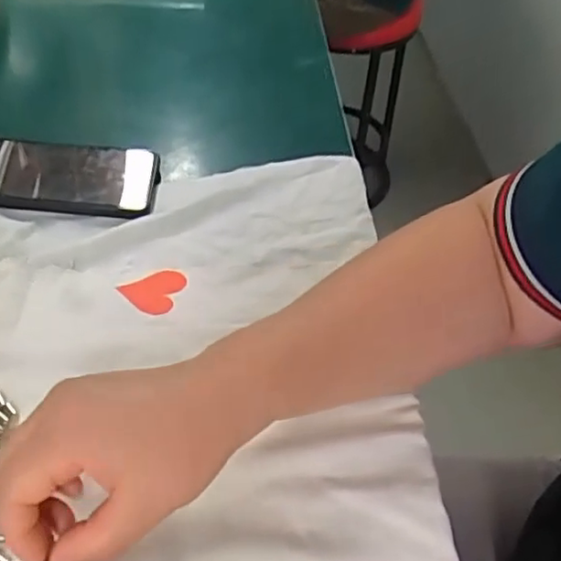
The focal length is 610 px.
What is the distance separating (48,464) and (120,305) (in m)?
0.196

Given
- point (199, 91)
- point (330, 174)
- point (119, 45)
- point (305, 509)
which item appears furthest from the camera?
point (119, 45)

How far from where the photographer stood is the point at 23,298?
392 mm

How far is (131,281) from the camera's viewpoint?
42.3cm

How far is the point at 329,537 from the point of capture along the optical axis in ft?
0.979

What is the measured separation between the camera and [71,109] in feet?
2.056

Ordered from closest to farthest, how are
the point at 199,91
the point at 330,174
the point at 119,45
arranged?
the point at 330,174, the point at 199,91, the point at 119,45

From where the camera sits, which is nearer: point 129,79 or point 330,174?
point 330,174

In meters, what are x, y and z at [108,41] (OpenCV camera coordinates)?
(-0.199, -0.261, 0.727)

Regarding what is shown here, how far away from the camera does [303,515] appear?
0.307m

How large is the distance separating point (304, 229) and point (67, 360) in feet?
0.675

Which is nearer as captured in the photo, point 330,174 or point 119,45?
point 330,174

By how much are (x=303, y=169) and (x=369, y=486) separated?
288 millimetres

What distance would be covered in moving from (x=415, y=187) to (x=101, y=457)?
1.989 meters

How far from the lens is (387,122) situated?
1.834m

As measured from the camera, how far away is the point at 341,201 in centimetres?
50.5

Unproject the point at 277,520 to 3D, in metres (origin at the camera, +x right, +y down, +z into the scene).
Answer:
(-0.002, 0.124, 0.303)

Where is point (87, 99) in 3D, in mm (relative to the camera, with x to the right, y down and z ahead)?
(-197, -176, 631)

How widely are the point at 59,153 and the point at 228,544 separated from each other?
0.359 m

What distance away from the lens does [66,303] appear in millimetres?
397

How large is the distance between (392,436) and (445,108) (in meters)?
1.768

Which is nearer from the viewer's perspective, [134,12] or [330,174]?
[330,174]

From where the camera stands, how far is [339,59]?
1507 millimetres
